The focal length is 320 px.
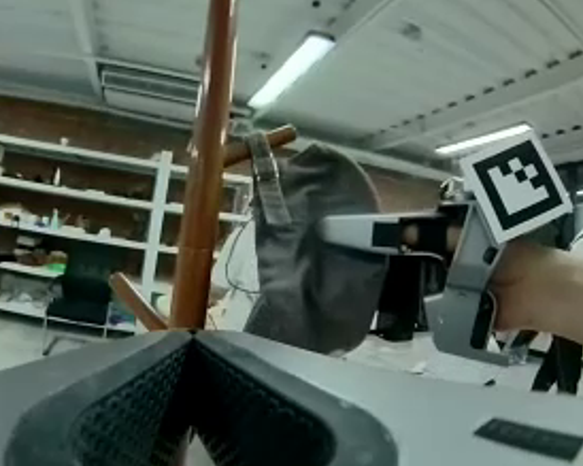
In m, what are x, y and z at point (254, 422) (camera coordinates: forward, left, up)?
(0.087, 0.008, -0.053)

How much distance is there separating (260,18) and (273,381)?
265.0cm

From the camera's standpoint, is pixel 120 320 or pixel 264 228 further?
pixel 120 320

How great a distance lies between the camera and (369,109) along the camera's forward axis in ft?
12.466

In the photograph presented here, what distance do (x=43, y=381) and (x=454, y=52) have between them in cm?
326.0

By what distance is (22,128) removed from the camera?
103.96 inches

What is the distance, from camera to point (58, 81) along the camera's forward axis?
9.293 feet

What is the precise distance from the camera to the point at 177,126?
3523 millimetres

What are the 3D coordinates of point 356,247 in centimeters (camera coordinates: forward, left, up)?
(27.3, -5.3, -1.2)

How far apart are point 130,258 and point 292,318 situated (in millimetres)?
3212

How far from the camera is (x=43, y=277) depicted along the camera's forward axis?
2742mm

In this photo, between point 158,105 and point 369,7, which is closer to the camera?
point 369,7

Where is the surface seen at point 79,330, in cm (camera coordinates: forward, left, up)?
(266.8, 197.7, -104.8)

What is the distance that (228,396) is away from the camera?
0.095 metres

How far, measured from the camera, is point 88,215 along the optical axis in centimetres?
288.2

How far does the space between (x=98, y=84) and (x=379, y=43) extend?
280.7 centimetres

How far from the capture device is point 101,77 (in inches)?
103.34

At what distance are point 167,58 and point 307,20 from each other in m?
1.441

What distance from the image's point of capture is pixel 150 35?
2255 millimetres

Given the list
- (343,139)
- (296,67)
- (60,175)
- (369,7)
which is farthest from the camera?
(343,139)

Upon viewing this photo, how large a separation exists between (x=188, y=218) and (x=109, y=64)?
3.253m

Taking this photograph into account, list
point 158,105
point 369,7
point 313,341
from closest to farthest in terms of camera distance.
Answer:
point 313,341, point 369,7, point 158,105

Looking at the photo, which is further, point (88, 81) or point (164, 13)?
point (88, 81)
